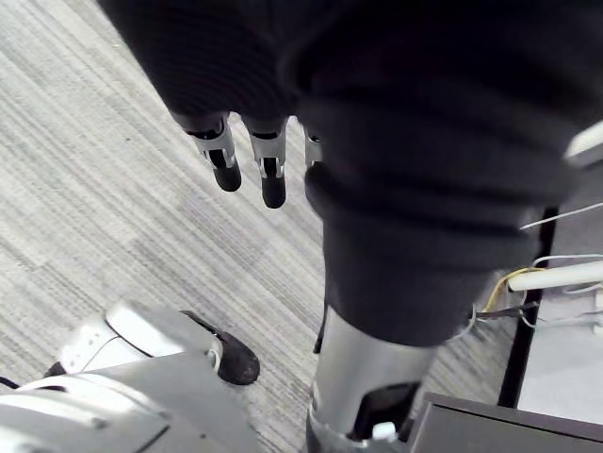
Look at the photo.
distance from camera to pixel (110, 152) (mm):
536
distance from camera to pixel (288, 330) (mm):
579
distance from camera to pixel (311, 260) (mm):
646
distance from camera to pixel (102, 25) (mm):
594
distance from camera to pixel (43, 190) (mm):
477
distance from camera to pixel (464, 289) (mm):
53
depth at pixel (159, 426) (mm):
116
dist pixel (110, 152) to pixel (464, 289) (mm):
653
